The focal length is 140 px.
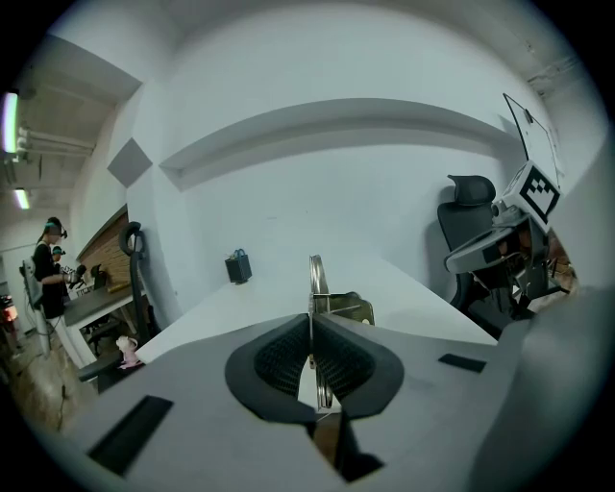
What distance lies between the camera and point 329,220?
0.719m

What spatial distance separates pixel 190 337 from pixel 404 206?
1034mm

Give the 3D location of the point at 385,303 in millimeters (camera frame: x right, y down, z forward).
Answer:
(216, 161, 361)

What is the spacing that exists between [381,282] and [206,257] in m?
0.967

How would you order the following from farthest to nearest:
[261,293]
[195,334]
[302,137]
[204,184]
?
[204,184], [302,137], [261,293], [195,334]

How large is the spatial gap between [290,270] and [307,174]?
511 millimetres

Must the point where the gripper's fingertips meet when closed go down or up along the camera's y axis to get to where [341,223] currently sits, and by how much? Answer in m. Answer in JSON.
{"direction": "up", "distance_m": 0.164}

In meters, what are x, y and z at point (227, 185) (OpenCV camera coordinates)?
(-0.459, -0.338, 0.728)

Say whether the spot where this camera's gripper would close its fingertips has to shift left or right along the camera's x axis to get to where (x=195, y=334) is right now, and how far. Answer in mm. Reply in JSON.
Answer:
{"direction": "left", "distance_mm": 329}

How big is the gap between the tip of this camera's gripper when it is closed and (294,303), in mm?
370

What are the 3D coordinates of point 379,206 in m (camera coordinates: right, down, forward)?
(0.364, -0.202, 0.691)

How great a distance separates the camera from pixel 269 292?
21.73 inches

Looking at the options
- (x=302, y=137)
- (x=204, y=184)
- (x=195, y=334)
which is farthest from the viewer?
(x=204, y=184)

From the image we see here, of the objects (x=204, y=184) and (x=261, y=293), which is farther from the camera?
(x=204, y=184)

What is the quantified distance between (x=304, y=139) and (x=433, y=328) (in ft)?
2.944

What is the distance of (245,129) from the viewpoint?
22.67 inches

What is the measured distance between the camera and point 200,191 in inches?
29.34

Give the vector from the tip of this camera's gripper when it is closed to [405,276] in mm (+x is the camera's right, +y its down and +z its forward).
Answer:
(357, 64, 373)

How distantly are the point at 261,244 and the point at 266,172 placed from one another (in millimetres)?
387

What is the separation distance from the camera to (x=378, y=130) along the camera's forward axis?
62.3 centimetres

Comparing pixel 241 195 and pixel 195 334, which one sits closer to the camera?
pixel 195 334

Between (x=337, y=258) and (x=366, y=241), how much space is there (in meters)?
0.176

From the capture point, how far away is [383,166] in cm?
65.6

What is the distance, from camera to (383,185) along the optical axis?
0.673 m

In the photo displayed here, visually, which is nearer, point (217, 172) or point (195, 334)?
point (195, 334)

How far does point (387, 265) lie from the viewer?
2.020 feet

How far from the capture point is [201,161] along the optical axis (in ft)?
2.338
